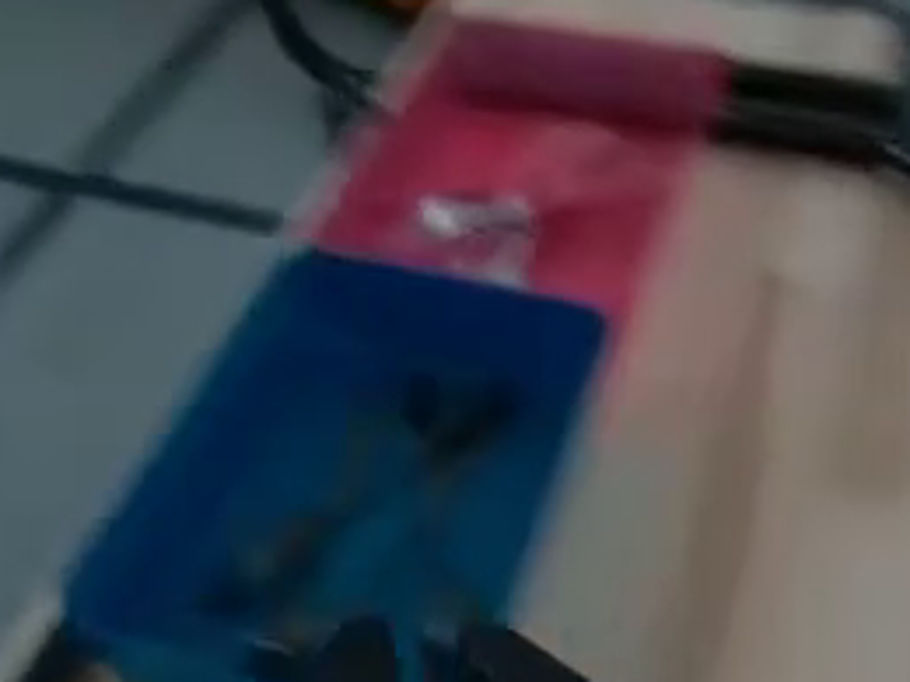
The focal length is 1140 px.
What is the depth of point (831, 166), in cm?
72.7
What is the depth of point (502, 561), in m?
0.558
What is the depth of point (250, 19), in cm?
255.3
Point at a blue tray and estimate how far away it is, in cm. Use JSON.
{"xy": [288, 445], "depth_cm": 61.3}
